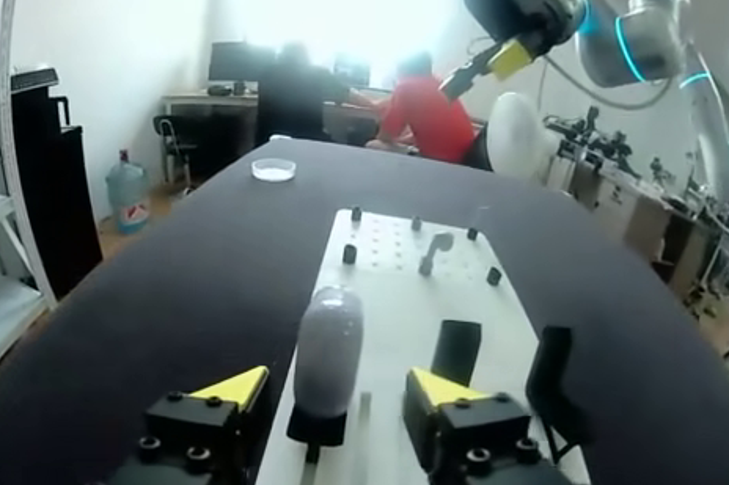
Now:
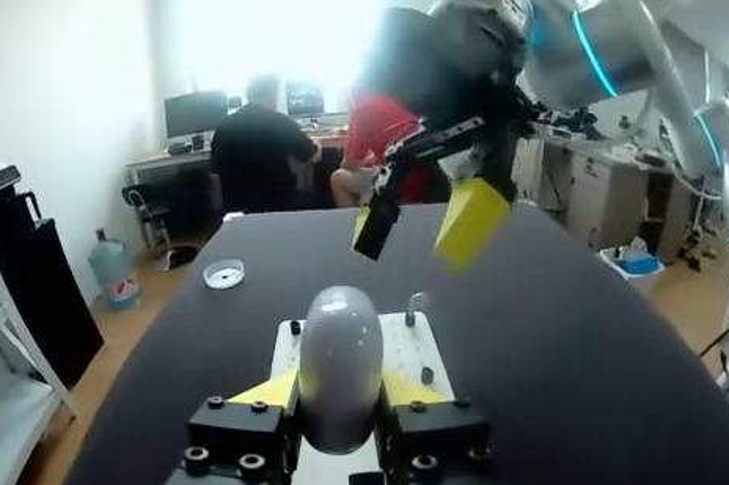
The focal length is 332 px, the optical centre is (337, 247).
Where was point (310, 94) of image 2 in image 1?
[359, 66]
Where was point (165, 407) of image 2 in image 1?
[195, 260]
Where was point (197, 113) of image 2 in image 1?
[242, 62]
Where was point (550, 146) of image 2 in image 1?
[581, 169]
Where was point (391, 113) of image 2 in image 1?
[434, 97]
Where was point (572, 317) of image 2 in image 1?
[610, 275]
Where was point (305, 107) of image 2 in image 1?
[351, 77]
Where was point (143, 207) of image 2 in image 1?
[171, 139]
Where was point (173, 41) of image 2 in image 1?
out of view
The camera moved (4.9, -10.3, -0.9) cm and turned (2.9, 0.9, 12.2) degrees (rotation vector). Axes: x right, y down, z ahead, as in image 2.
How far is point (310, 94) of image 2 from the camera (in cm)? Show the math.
In image 1: (359, 66)
Lens distortion: too large to triangulate
Depth by eye: about 239.5 cm
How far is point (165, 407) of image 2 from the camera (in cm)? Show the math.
In image 1: (195, 260)
Lens distortion: too large to triangulate
Depth by eye: about 25.2 cm
